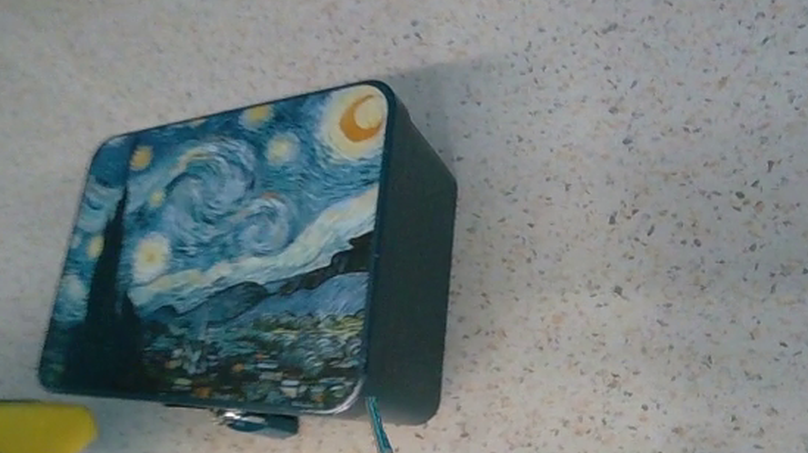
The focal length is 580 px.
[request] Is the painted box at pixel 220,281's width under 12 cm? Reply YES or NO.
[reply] NO
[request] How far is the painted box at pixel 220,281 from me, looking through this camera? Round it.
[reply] 23 cm
